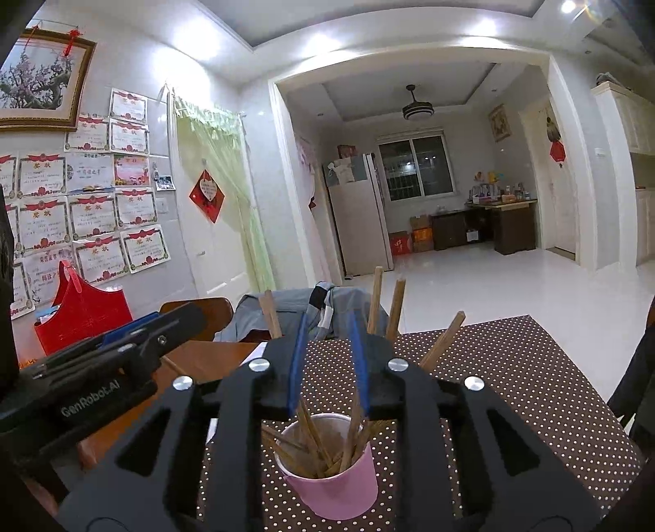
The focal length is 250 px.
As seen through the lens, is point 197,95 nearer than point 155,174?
No

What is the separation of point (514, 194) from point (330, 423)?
12.598 feet

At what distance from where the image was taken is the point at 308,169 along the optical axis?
2.740 m

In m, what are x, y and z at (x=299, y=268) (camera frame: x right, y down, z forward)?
(-0.236, 0.104, 2.280)

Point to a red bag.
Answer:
(82, 311)

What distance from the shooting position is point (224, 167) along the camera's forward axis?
179.1 centimetres

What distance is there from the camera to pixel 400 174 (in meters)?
4.130

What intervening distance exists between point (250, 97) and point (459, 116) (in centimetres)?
351.5

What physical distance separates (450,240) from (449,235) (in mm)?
87

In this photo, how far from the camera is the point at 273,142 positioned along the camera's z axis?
6.840 feet

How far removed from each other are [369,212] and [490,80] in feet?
8.591

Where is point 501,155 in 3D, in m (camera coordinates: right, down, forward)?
(2.790, -1.609, 3.124)

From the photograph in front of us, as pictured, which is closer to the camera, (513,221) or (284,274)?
(284,274)

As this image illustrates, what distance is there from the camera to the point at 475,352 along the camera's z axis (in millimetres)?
377

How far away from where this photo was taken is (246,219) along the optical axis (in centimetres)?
214.5

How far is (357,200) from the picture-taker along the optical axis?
3.424 m

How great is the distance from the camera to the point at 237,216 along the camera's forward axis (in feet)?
6.831

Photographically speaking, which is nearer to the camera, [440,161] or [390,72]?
[390,72]
